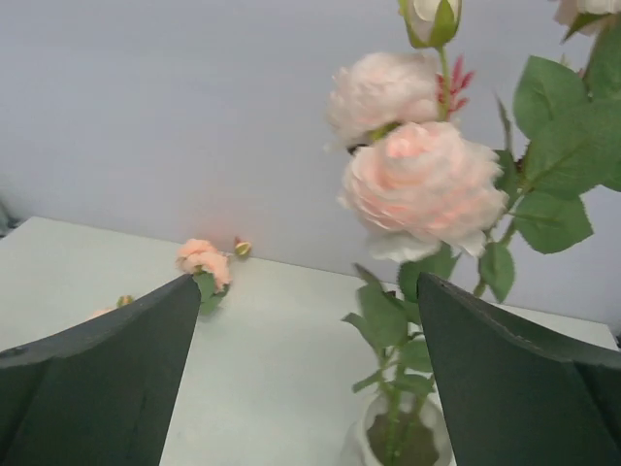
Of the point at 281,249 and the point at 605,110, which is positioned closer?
the point at 605,110

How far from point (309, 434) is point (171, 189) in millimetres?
436

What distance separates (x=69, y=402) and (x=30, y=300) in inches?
27.37

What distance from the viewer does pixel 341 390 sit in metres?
0.51

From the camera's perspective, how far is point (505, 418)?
83 mm

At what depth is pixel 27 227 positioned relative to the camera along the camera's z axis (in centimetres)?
76.2

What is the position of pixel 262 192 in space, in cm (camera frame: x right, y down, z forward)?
(-7.7, -7.1, 59.6)

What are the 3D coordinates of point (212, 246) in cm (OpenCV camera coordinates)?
(-18.4, 1.5, 70.6)

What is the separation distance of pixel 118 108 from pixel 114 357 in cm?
57.6

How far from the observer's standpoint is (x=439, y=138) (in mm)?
178

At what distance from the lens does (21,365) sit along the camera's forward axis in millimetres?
63

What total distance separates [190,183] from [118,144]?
0.13m

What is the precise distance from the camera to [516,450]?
0.08 metres

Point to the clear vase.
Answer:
[403, 437]

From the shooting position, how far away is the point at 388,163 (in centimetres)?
18.1

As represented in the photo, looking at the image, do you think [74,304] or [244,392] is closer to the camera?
[244,392]

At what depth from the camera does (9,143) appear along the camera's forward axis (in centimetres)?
66.0

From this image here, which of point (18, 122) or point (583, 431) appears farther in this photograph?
point (18, 122)
